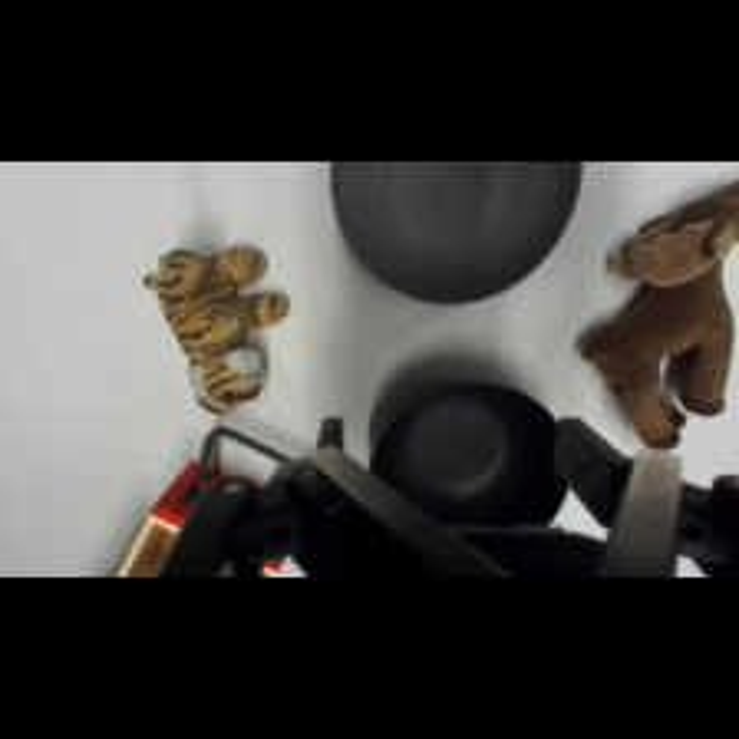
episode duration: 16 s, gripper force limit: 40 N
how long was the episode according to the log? The episode lasted 16 s.
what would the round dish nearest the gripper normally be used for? holding or serving food
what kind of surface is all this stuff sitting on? a plain white surface
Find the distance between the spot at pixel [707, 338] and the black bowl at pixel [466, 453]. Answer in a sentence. My estimate is 8.6 inches.
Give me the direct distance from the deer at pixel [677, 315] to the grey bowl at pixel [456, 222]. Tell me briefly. Best guess: 7.5 inches.
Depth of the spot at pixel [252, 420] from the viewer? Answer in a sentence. It's roughly 15.7 inches from the lens.
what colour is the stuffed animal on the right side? The stuffed animal on the right is brown.
